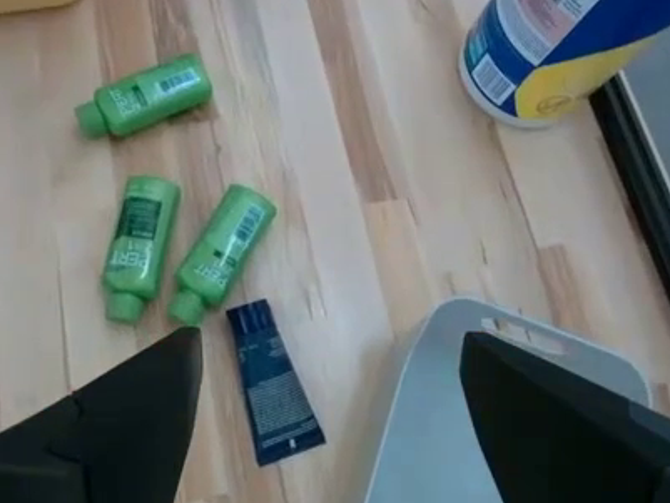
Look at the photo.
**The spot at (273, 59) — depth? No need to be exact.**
44 cm or so.

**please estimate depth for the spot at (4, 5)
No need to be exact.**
Maybe 39 cm.

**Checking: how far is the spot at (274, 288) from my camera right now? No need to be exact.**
Maybe 38 cm.

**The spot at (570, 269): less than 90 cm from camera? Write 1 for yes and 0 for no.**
1

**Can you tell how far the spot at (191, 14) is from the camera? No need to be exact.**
Its depth is about 44 cm.

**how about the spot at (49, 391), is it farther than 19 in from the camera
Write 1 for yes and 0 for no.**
0

